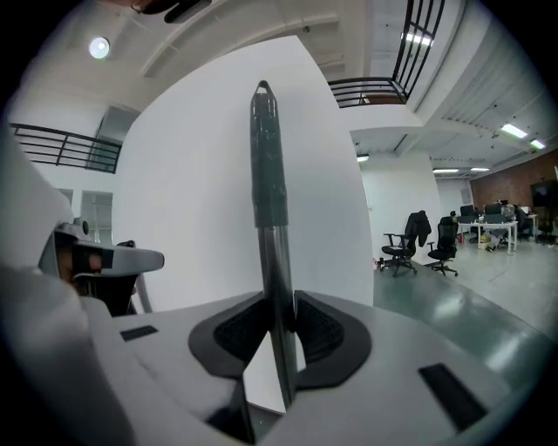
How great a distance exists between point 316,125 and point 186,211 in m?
0.507

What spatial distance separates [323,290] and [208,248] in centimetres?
35.4

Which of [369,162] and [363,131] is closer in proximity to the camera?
[363,131]

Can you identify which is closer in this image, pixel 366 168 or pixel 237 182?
pixel 237 182

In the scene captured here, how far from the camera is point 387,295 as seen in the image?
1.446m

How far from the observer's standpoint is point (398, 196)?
233.3 centimetres

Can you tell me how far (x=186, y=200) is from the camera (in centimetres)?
42.7

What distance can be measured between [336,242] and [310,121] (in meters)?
0.301

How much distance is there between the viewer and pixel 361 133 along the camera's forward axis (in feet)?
5.069

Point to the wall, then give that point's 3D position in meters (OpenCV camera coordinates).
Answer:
(191, 173), at (-0.336, -0.195, 0.417)

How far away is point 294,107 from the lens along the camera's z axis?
28.6cm

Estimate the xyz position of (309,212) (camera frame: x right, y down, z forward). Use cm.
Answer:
(6.2, -2.7, 28.2)

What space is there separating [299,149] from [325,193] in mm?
126

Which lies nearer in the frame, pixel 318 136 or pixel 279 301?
pixel 279 301

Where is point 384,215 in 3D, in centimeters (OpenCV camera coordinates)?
(232.0, -22.2, 249.3)

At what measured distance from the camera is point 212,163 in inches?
14.86

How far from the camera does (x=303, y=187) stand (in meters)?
0.284

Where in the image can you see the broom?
(269, 183)

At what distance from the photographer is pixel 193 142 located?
419 mm
